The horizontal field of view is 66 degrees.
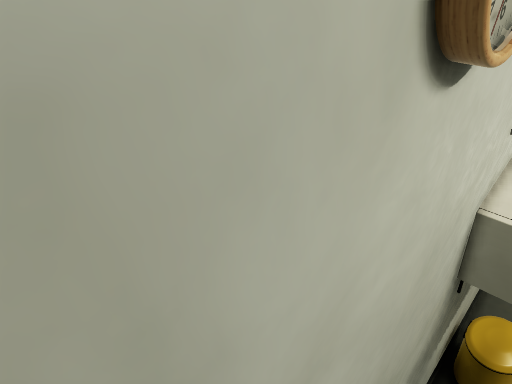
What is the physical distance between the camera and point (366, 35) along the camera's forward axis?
0.303 meters

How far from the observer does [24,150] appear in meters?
0.149

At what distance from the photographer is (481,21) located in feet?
1.179

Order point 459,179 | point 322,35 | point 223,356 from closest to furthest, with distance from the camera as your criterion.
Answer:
point 322,35 < point 223,356 < point 459,179

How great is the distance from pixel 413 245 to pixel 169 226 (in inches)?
21.47

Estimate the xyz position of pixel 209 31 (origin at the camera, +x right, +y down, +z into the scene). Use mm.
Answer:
(-23, -78, 193)

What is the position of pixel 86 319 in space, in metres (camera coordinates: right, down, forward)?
(-0.086, 0.065, 0.202)

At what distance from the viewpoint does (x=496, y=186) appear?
1088mm

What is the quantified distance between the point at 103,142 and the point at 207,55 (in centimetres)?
6.7

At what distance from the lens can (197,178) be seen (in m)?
0.224

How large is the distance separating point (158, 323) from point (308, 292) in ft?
0.642

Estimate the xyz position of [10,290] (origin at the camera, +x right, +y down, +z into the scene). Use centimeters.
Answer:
(-10.2, 4.1, 16.6)

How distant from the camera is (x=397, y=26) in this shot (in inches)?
13.18

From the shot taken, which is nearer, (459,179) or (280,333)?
(280,333)

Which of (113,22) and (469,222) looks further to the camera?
(469,222)

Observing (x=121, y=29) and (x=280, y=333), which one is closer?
(x=121, y=29)

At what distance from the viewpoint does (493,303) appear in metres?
2.166

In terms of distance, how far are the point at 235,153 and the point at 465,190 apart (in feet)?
2.417

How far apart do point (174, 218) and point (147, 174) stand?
35 mm

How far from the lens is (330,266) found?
0.422m

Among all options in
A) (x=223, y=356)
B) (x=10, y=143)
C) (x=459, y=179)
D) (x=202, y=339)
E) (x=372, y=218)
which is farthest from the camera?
(x=459, y=179)

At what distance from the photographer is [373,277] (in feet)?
1.828
